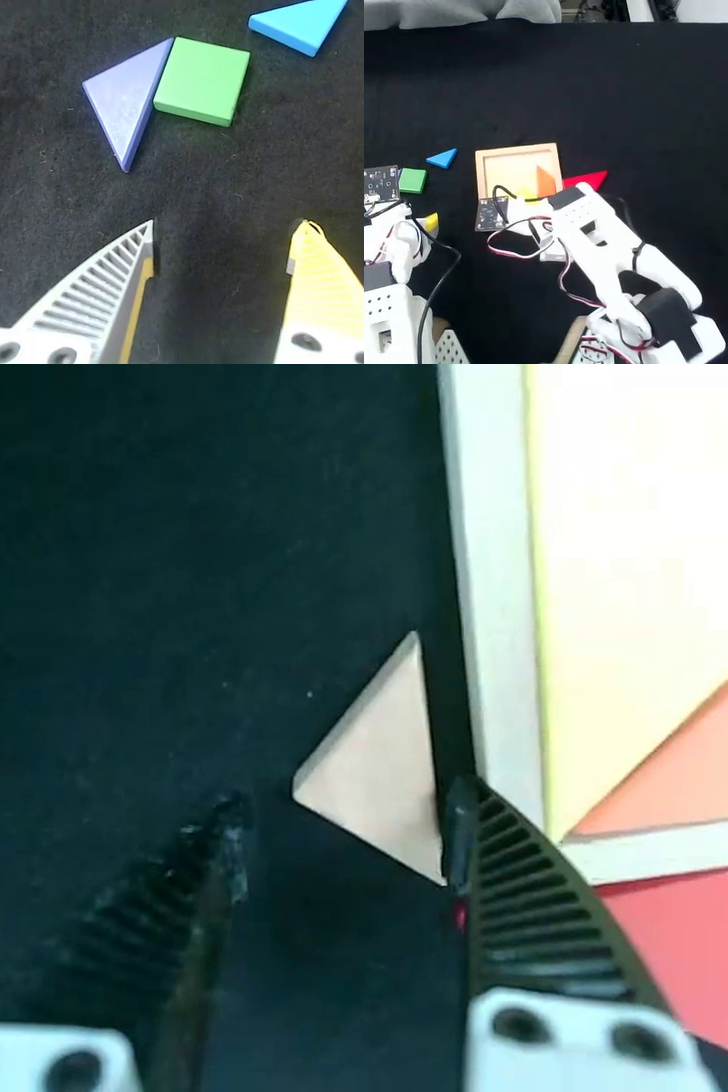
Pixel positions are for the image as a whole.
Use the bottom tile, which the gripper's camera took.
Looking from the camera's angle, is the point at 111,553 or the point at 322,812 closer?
the point at 111,553

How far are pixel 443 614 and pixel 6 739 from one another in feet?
0.259

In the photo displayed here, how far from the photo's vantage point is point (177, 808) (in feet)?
0.418

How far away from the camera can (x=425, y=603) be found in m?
0.114

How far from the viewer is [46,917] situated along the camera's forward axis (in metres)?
0.136

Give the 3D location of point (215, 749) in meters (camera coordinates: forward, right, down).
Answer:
(0.122, -0.027, 0.004)

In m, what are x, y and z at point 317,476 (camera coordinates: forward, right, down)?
(0.103, -0.007, -0.038)

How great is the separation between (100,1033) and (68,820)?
2.34 inches

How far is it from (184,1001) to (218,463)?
2.95 inches

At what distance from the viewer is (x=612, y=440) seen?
0.334 ft

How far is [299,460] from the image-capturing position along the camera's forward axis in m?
0.102

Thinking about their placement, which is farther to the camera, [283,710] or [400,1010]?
[400,1010]

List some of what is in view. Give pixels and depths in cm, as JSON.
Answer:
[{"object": "pale wooden triangle", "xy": [384, 762], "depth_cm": 12.5}]

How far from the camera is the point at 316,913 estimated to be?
0.142 metres

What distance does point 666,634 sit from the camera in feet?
0.385

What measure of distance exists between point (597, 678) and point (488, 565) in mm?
29

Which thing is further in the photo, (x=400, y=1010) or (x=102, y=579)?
(x=400, y=1010)

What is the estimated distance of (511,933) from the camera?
0.093m
